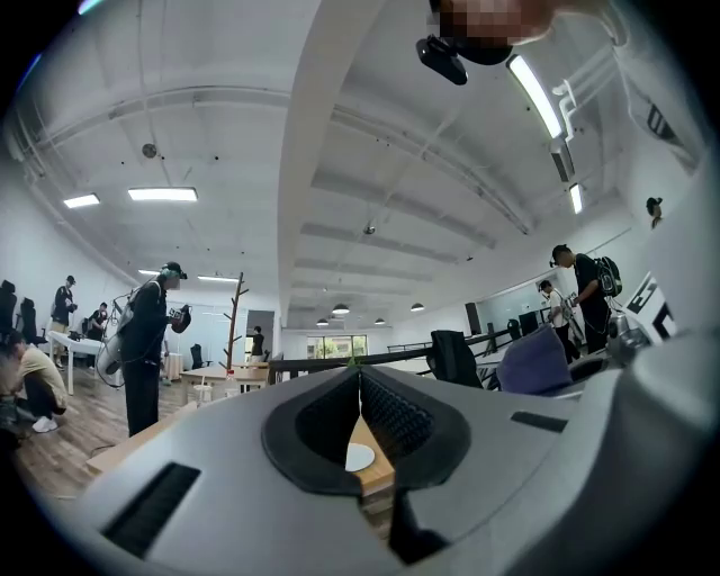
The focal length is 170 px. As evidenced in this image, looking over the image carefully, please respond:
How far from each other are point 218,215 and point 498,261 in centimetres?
800.4

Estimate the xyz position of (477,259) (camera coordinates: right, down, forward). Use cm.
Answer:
(427.8, -100.1, 539.7)

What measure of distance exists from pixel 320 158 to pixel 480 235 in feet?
14.643

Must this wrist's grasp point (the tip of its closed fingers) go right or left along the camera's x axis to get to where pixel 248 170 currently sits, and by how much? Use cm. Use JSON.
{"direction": "left", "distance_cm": 182.4}

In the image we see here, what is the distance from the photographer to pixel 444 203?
3.074 m

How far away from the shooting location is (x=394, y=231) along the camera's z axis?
3.968 metres

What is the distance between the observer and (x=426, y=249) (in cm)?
475.7

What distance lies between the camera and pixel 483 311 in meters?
5.962

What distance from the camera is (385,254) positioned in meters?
4.844

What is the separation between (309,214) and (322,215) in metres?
0.257

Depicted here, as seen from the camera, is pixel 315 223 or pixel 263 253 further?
pixel 263 253

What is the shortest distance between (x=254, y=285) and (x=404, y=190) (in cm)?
539.8

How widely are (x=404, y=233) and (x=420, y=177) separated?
5.375ft

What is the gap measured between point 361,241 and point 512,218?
3849 mm

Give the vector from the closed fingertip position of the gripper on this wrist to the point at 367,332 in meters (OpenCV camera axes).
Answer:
(0.336, 1.895, 6.994)

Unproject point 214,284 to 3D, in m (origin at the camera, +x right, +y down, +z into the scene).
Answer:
(-4.826, -0.095, 4.668)

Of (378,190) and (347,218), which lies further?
(347,218)

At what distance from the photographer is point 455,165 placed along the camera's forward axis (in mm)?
2086

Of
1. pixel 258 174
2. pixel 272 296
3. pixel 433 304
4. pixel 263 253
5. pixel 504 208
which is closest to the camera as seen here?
pixel 258 174

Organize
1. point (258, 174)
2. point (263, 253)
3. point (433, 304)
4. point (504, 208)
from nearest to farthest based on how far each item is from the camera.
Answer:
point (258, 174) → point (504, 208) → point (263, 253) → point (433, 304)

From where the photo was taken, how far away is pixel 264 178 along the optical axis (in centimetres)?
238.8

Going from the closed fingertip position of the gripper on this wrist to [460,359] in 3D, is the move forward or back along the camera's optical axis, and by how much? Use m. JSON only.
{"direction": "forward", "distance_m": 1.218}

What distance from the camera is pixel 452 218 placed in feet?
11.478

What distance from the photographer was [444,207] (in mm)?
3193

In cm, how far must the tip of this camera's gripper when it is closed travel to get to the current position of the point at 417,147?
273.6

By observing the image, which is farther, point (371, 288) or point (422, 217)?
point (371, 288)

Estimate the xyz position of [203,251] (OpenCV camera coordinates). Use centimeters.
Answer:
(-436.7, -99.5, 372.3)
